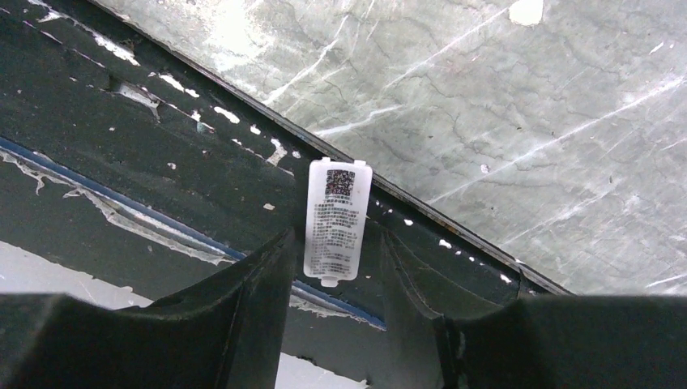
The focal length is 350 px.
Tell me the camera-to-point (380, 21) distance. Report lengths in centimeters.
Approximately 10.8 cm.

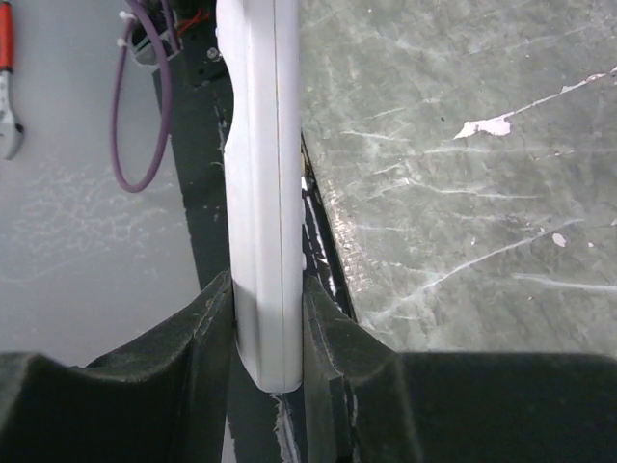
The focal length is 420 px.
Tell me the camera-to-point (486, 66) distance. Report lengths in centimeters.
Approximately 28.2 cm.

